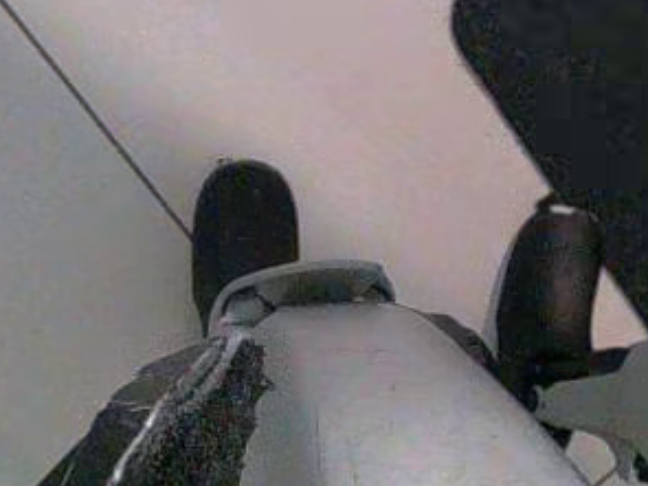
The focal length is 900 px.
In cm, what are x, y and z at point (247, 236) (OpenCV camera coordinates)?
(-4.9, -0.5, 57.7)

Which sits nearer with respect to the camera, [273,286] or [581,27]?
[273,286]

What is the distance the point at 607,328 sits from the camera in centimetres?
66.9

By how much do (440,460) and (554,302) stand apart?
1.656 feet

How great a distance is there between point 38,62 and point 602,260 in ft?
1.386

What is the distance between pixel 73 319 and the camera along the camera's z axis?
1.966 ft

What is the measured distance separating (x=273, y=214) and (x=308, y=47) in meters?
0.120

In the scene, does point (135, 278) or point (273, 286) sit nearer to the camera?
point (273, 286)

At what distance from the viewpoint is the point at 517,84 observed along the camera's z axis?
639 millimetres

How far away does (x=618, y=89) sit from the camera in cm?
65.4

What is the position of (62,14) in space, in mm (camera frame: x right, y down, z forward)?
(-168, -147, 580)

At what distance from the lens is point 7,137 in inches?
22.89

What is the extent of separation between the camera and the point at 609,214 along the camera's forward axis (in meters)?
0.662

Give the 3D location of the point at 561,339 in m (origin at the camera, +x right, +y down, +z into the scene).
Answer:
(0.173, 0.070, 0.646)

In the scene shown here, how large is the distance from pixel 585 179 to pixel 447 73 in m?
0.132

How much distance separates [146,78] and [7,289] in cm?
16.4

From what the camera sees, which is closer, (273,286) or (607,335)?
(273,286)

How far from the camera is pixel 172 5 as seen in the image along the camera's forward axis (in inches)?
23.38

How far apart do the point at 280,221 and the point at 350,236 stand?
63 mm

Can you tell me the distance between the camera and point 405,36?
2.046ft

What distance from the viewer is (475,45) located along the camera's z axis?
0.632 metres
